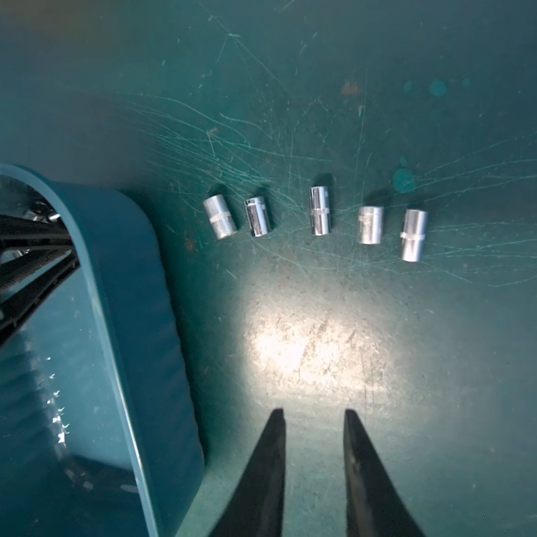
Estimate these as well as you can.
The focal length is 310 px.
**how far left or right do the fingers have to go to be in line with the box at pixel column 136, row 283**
Best guess: 3.8 inches to the left.

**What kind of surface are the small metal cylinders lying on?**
A scratched dark green surface

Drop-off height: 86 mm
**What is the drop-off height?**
86 mm

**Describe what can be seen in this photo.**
Five small shiny metal cylinders lie in a loose row on a scratched dark green surface. A blue plastic bin stands on the left with a black object and some metal pieces inside it. Two dark gripper fingers reach in from the bottom edge, and a bright light reflects off the surface.

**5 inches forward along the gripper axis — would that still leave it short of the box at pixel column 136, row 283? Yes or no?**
No.

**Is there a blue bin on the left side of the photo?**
Yes, there is a blue bin on the left.

